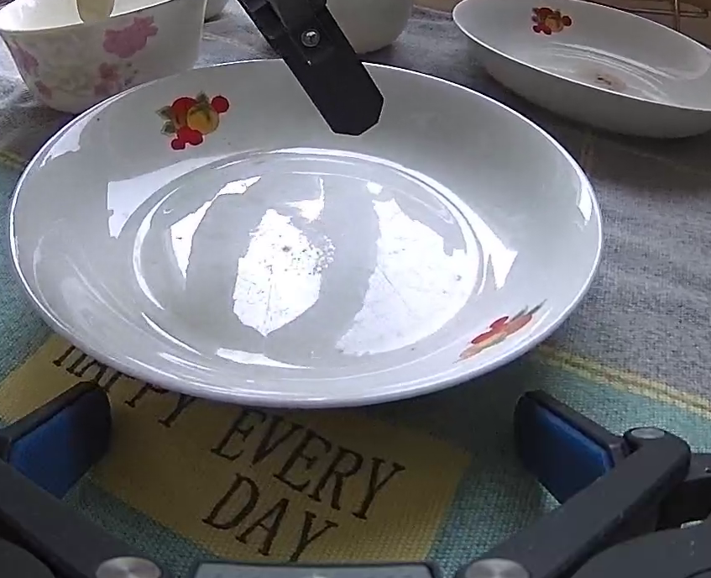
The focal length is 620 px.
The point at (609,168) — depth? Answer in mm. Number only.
271

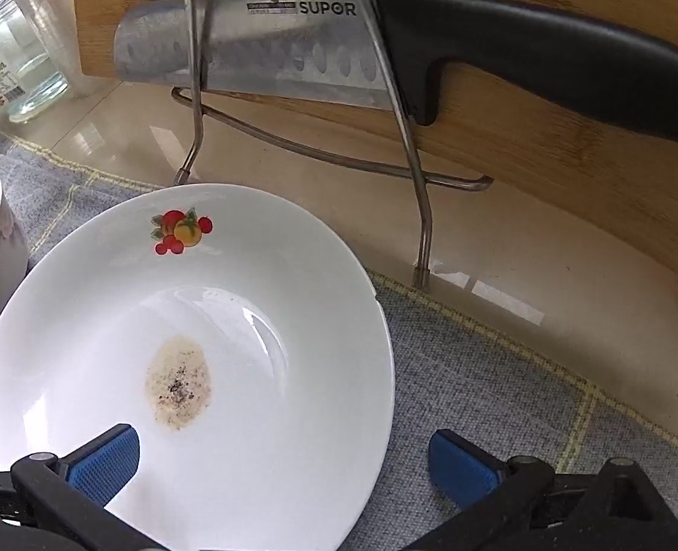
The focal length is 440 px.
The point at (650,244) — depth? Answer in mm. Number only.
126

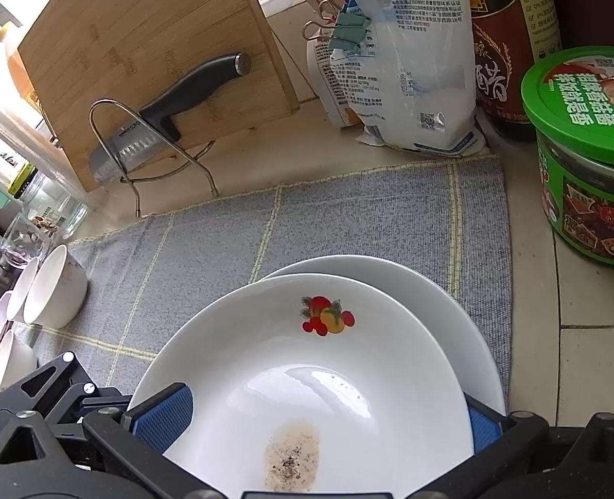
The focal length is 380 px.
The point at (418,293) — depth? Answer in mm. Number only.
153

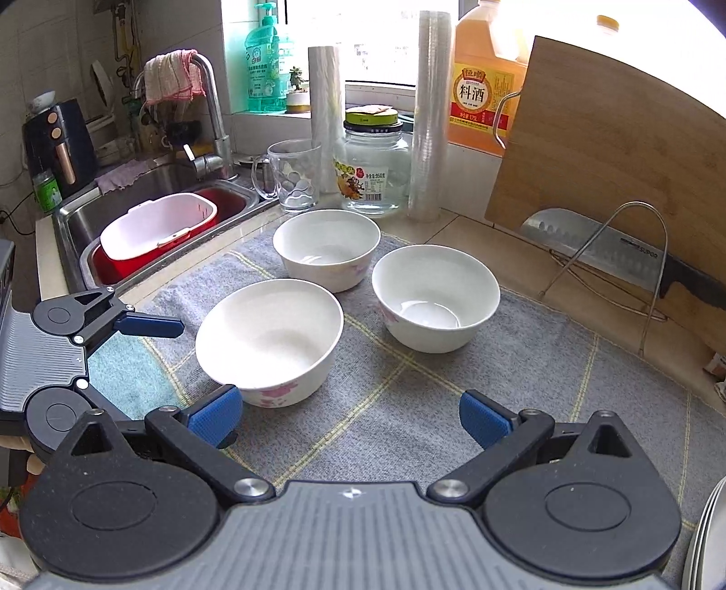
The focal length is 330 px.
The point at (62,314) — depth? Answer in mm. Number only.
167

